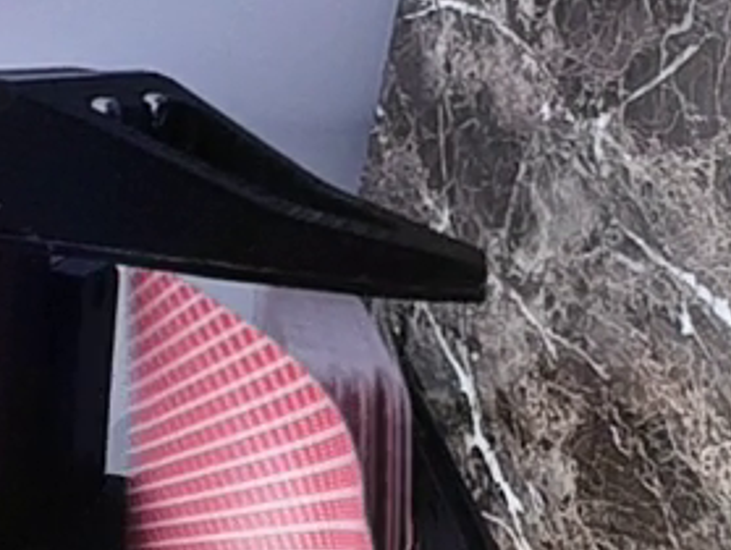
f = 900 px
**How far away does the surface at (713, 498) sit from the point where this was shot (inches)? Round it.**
Estimated at 11 in.

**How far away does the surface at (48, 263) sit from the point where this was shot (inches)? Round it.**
Estimated at 6 in.

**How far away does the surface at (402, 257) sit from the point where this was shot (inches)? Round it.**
Estimated at 5 in.

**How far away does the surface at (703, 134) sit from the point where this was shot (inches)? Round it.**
Estimated at 11 in.

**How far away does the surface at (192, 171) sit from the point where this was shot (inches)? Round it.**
Estimated at 5 in.

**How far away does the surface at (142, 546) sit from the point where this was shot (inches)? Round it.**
Estimated at 6 in.

